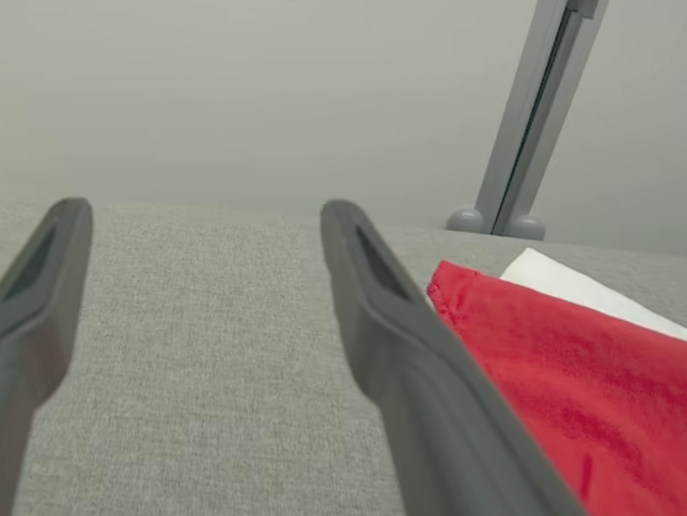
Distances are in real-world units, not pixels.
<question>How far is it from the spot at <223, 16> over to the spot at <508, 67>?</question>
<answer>Just about 0.300 metres.</answer>
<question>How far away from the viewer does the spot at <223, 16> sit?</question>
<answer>About 0.588 metres from the camera.</answer>
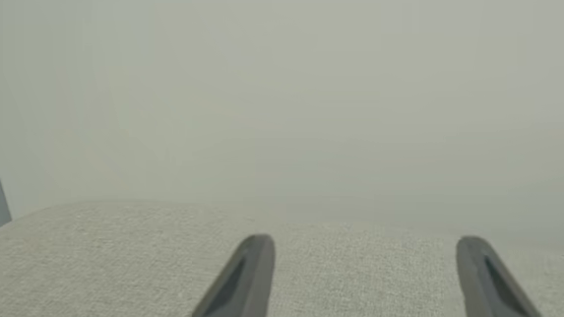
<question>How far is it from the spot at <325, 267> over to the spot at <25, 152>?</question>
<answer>Just about 0.670 metres.</answer>
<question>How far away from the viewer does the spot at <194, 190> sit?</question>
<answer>About 0.773 metres from the camera.</answer>
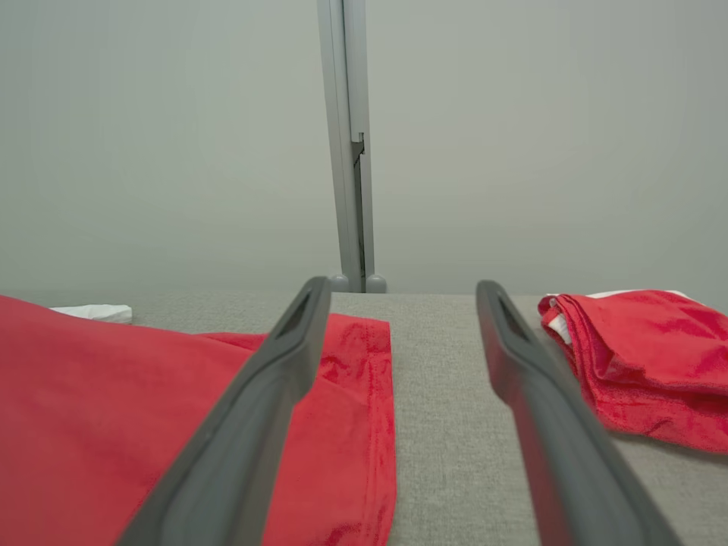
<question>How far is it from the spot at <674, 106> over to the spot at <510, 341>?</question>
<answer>Just about 0.645 metres.</answer>
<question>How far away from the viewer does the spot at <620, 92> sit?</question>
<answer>About 0.495 metres from the camera.</answer>
